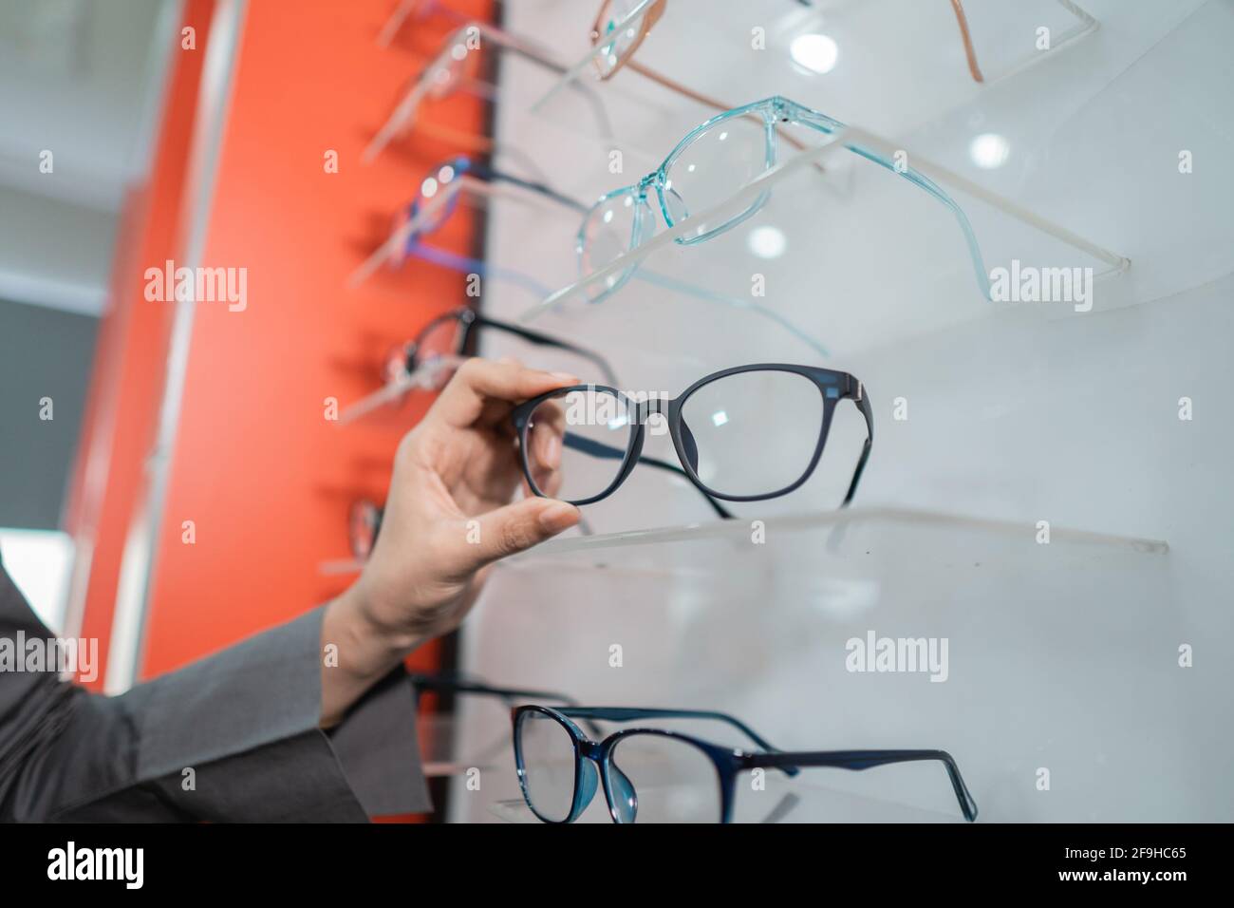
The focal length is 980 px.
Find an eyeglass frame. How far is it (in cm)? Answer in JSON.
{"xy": [714, 752], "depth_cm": 38.4}
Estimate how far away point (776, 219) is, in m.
0.494
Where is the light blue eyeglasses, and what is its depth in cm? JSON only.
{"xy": [714, 185], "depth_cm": 40.7}
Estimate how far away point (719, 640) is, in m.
0.500
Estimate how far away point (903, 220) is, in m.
0.435
